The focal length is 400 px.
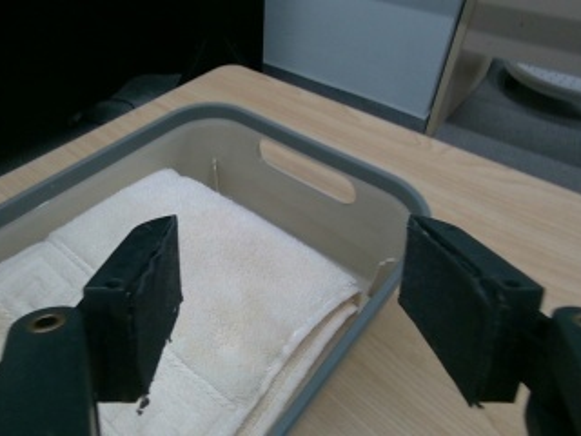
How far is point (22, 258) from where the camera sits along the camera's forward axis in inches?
7.95

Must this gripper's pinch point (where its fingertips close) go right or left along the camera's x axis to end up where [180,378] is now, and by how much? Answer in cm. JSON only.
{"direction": "left", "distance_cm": 5.2}

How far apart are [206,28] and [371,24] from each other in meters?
0.519

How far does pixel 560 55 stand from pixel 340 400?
1.255 metres

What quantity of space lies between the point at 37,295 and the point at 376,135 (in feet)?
1.127

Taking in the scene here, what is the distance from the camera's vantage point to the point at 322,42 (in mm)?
1361

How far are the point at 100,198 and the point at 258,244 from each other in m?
0.114

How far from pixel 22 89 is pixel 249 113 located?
0.853 meters

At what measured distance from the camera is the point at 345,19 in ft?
4.196

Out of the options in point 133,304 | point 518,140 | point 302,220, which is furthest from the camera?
point 518,140

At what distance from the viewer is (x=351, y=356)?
0.249m

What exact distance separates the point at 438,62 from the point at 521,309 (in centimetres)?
136.9

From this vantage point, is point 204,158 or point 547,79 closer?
point 204,158

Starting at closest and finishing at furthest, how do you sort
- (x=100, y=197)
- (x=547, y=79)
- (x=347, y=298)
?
(x=347, y=298)
(x=100, y=197)
(x=547, y=79)

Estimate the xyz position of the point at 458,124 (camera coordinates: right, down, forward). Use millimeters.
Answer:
(614, -344, 1501)

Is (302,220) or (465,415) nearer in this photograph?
(465,415)

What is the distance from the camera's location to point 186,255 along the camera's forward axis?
0.222 metres

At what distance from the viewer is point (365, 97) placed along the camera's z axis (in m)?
1.432

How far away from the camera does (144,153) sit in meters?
0.269

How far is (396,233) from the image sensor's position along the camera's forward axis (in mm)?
241

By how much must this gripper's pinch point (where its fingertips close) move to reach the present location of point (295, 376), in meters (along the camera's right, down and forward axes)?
(0.002, 0.071, 0.079)

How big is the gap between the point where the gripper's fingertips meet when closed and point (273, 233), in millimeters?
127

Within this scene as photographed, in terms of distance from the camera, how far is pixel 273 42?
1425 mm

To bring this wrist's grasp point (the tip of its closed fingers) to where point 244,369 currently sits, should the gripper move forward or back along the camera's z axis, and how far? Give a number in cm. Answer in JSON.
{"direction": "forward", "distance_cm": 7.6}

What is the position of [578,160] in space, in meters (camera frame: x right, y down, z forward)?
(0.935, -0.187, 1.358)

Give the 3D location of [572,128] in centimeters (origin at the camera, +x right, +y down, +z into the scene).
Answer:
(100.9, -32.3, 149.2)

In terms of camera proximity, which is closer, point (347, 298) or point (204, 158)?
point (347, 298)
